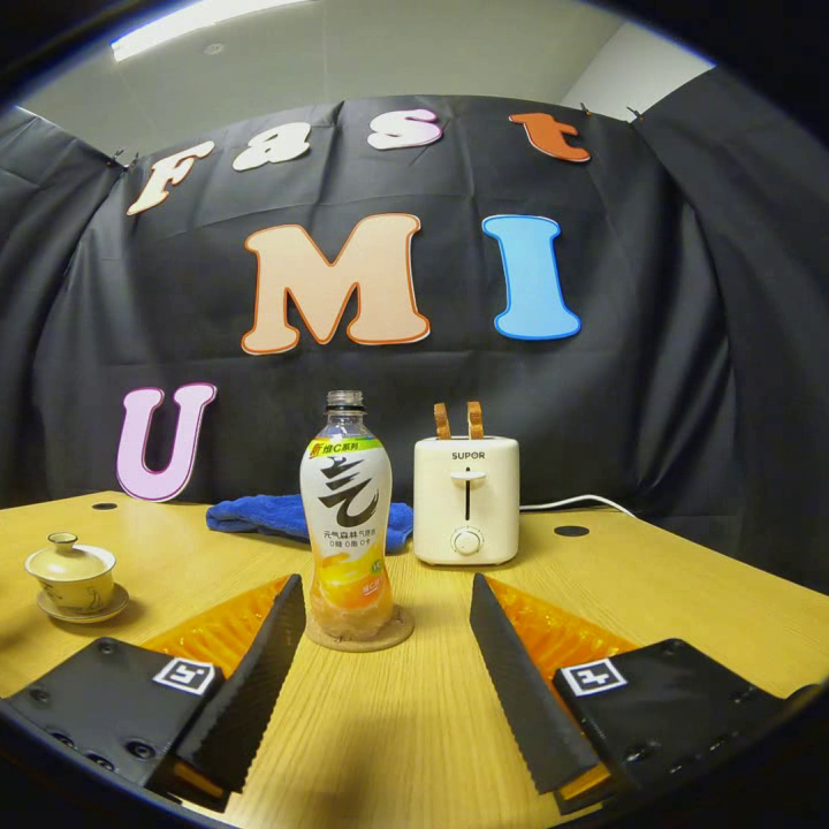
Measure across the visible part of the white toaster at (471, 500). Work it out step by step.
Actual span ≈ 12.4 cm
Endpoints: (413, 500), (518, 500)
Apparent span = 518 − 413 = 105 px
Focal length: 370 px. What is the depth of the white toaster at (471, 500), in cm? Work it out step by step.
Distance = focal length × actual span / apparent span = 370 × 12.4 / 105 = 43.7 cm
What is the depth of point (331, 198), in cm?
74.5
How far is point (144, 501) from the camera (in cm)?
72.6
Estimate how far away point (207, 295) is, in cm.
78.8
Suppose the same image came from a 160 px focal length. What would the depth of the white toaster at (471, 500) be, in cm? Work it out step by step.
Distance = focal length × actual span / apparent span = 160 × 12.4 / 105 = 18.9 cm
